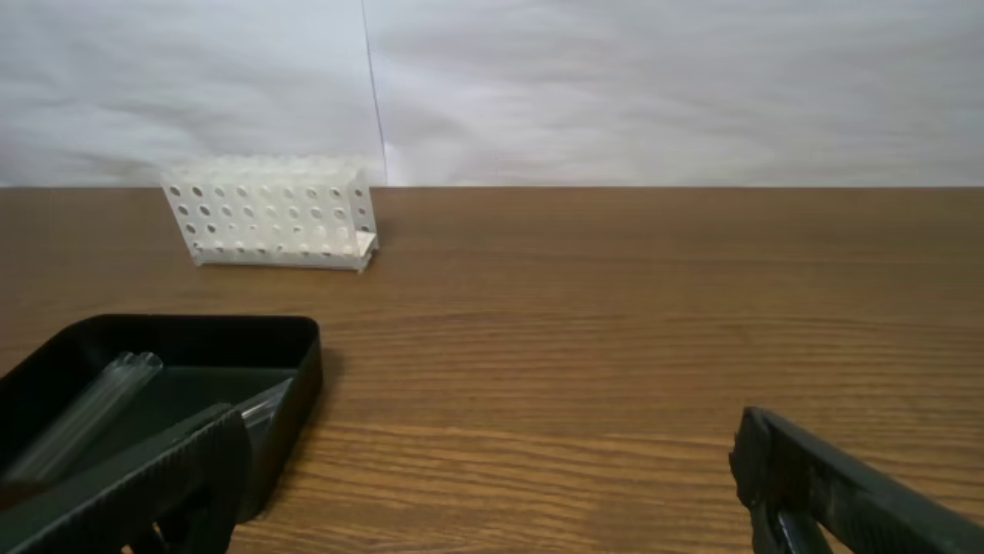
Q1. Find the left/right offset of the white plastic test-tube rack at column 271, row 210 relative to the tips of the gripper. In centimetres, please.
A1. left: 20.9

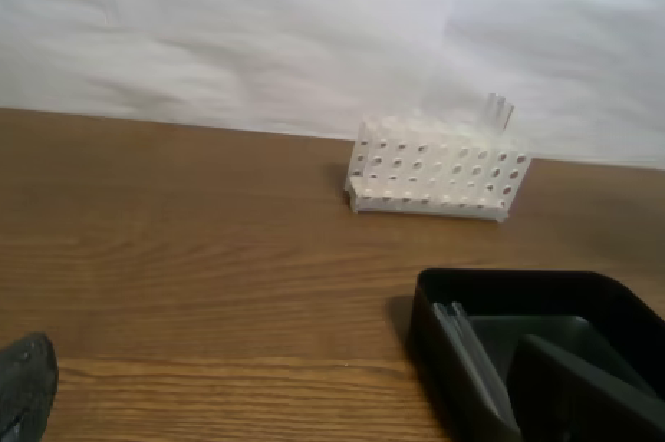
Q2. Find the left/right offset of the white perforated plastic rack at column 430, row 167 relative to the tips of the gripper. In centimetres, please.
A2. right: 13.4

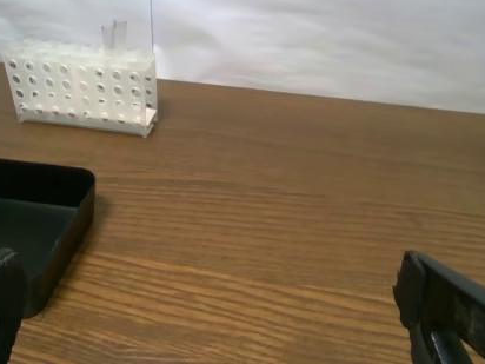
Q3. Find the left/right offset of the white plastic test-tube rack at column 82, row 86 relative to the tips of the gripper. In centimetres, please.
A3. left: 16.4

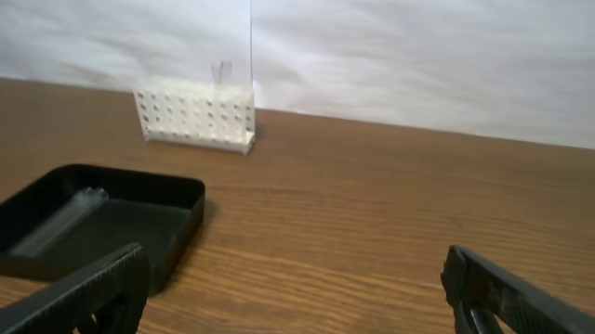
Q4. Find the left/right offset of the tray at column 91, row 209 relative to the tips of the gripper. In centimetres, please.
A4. left: 24.5

